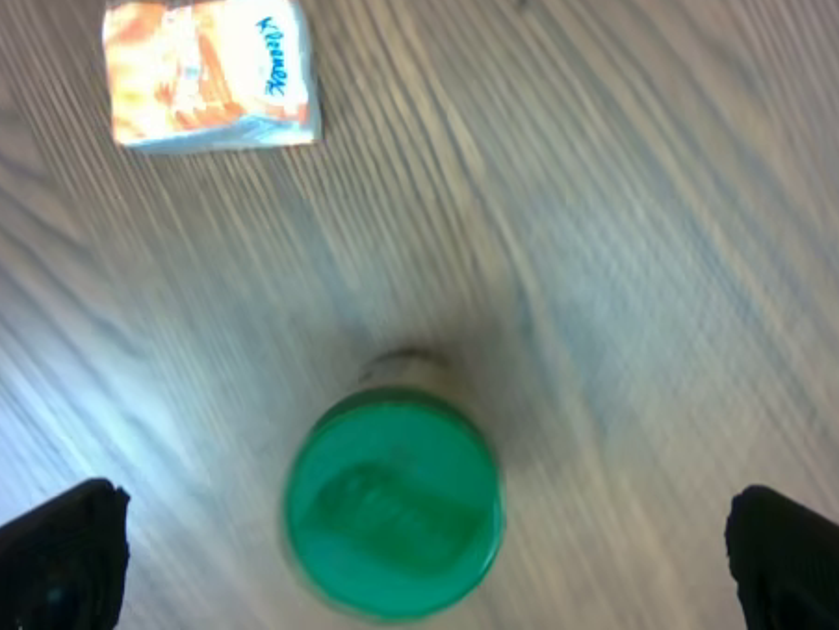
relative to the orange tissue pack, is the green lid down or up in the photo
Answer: down
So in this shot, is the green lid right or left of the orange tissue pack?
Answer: right
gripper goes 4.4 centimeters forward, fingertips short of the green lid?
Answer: yes
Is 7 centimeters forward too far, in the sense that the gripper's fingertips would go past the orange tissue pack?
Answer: no
